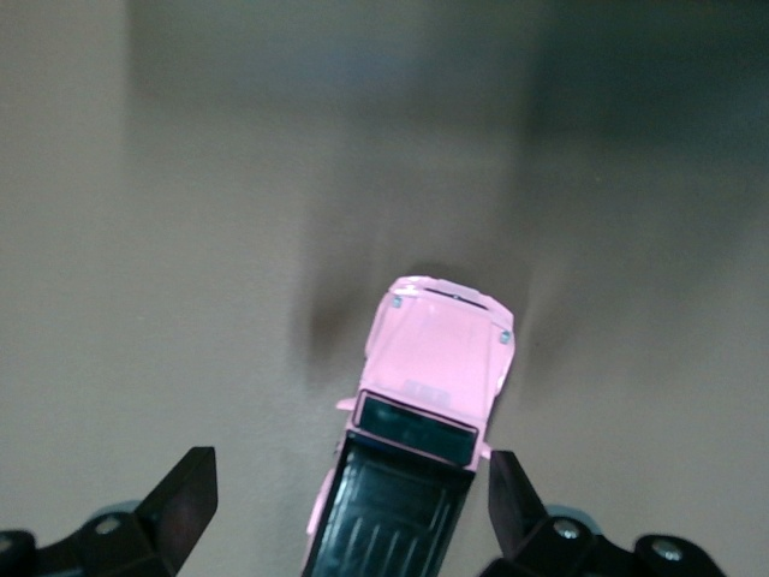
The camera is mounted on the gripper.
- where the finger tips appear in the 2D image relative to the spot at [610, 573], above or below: above
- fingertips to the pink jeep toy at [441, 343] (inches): 2
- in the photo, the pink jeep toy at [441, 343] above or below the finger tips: above
